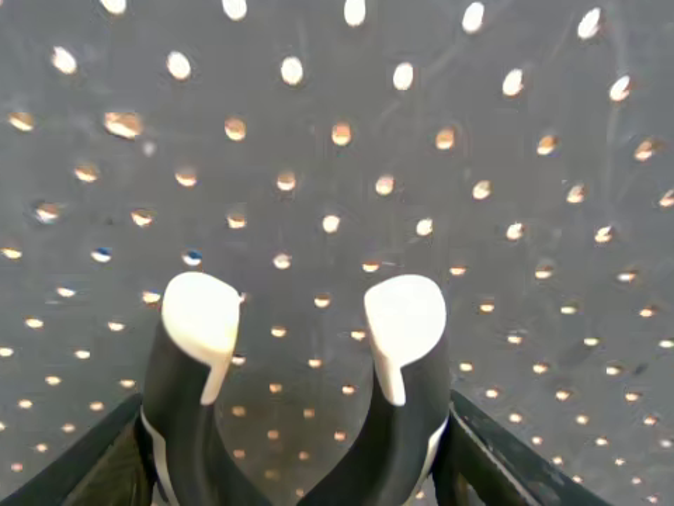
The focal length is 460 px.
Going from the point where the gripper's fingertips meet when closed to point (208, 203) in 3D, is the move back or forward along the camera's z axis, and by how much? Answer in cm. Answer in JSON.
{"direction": "forward", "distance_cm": 2.8}

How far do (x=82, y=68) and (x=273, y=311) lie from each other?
0.086 meters

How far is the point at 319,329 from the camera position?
0.149 metres

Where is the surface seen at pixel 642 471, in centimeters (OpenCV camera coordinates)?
(12.7, 9.2, 20.6)

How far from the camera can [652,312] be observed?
0.524ft

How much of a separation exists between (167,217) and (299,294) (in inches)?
1.82

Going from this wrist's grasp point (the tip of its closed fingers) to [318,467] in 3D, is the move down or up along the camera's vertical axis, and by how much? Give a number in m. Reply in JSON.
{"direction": "down", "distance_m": 0.051}

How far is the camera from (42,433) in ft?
0.531

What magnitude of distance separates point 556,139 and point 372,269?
5.9 centimetres

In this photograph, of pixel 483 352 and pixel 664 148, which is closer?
pixel 664 148

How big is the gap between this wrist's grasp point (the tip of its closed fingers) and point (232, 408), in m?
0.076

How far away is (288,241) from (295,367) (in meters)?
0.050

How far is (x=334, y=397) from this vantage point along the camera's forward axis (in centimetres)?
16.5

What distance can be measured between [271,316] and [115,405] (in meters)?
0.070

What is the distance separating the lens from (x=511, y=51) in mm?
113

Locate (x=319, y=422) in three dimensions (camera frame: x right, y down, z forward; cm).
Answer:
(-0.7, 6.4, 17.1)

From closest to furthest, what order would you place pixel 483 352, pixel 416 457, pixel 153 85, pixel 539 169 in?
pixel 416 457 < pixel 153 85 < pixel 539 169 < pixel 483 352

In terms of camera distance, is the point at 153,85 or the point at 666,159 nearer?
the point at 153,85

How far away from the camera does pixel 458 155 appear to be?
0.410 ft

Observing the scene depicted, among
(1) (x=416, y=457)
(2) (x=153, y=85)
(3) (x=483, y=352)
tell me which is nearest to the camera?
(1) (x=416, y=457)

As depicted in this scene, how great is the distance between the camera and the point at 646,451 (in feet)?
0.653

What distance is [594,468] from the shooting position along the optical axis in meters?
0.203

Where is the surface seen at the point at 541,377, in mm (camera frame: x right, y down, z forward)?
(72, 44, 170)

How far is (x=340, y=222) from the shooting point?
131 mm

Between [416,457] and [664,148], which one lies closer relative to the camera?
[416,457]

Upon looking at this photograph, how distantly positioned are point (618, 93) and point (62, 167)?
0.472 feet

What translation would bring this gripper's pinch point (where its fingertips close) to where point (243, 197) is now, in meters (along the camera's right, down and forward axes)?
(-0.014, -0.051, 0.028)
